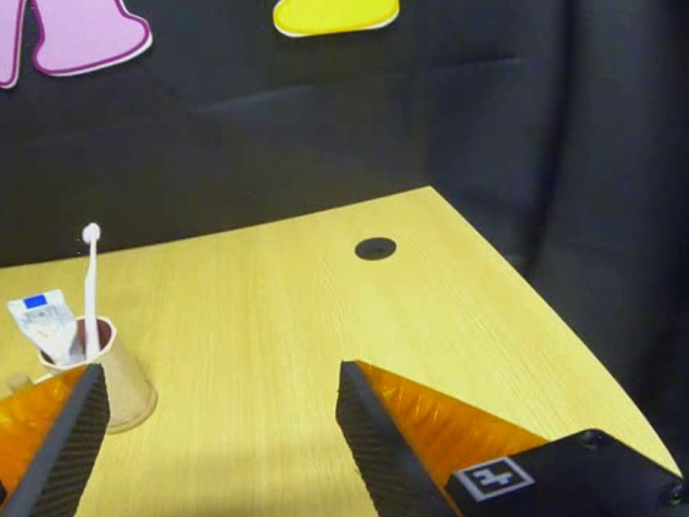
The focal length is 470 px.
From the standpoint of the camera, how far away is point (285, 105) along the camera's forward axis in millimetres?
579

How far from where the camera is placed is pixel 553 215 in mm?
740

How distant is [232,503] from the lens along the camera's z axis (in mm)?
324

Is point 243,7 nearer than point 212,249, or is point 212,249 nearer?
point 243,7

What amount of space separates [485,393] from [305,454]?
166 mm

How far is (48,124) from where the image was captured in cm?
49.0

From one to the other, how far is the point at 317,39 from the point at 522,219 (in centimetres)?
49.2

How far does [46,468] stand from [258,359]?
1.293 feet

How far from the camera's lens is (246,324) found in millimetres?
521

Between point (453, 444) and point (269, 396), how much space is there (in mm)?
343

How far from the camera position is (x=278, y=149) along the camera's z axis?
620 mm

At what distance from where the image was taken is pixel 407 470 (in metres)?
0.102

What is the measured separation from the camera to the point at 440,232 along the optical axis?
63.5 centimetres

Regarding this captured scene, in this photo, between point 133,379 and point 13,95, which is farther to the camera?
point 13,95

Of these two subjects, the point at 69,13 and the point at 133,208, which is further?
the point at 133,208

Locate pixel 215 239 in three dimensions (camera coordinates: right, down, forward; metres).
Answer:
(-0.196, -0.031, 0.686)

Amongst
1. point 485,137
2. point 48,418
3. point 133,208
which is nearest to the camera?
point 48,418

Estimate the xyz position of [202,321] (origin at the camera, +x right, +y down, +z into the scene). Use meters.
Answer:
(-0.163, 0.088, 0.528)

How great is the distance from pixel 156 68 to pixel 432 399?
21.17 inches

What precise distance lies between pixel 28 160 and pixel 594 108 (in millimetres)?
847

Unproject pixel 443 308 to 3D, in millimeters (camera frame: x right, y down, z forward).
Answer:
(112, 65, 506)

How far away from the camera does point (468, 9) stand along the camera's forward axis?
55.4 cm

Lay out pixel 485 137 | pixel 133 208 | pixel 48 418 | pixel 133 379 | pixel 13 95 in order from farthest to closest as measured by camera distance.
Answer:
pixel 485 137
pixel 133 208
pixel 13 95
pixel 133 379
pixel 48 418
